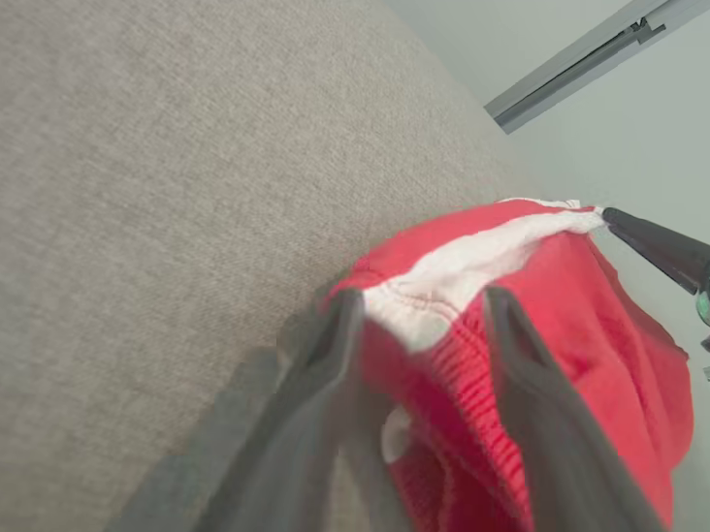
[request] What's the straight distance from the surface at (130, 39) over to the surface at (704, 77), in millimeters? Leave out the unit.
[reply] 708
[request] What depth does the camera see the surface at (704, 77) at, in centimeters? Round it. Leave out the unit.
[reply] 57
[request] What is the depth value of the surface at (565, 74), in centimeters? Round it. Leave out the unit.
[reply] 60
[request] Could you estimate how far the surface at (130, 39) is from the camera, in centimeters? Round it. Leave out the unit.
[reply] 13
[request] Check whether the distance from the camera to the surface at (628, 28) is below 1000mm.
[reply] Yes.
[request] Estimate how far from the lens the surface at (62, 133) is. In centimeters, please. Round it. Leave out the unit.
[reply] 11
